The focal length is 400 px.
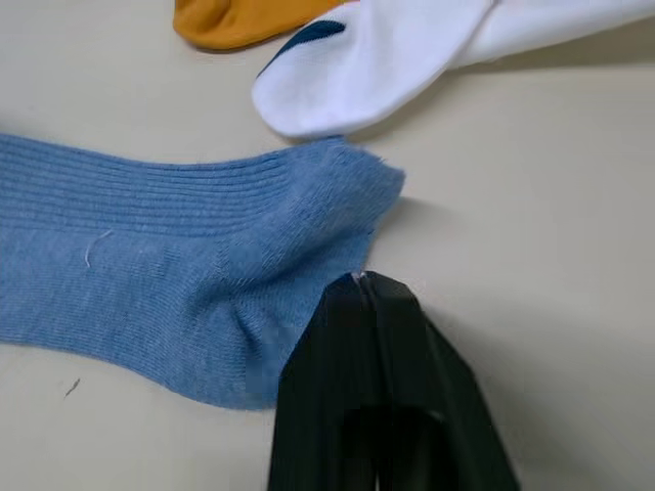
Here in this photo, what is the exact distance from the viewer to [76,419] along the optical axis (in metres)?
0.116

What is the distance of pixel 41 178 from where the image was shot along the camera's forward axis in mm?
165

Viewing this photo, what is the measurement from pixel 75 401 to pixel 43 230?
71 mm

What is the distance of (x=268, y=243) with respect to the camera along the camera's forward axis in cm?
9.9

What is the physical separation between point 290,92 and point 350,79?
0.080 feet

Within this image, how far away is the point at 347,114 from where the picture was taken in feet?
0.507

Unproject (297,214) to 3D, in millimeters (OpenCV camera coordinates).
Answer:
(-7, -7, 95)

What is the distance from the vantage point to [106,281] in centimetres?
12.5

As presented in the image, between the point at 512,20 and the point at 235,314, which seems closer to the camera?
the point at 235,314

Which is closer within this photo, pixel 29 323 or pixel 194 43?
pixel 29 323

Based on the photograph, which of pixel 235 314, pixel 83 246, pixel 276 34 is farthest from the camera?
pixel 276 34

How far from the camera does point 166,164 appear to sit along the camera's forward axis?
0.509 feet

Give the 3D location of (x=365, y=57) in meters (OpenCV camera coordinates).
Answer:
(0.015, -0.074, 0.159)

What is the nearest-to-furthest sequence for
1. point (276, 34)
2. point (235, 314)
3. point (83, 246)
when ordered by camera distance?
point (235, 314) < point (83, 246) < point (276, 34)

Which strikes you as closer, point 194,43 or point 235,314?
point 235,314

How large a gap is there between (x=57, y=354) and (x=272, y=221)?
8.9 cm

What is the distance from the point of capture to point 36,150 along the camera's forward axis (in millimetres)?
172

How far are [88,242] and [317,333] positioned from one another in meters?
0.113

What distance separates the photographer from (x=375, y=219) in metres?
0.111

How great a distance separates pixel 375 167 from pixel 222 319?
0.180 ft

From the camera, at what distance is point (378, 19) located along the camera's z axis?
15.9 cm

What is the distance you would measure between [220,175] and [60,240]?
0.065m

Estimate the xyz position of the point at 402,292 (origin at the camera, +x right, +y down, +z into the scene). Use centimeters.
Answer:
(1.5, 0.9, 8.0)
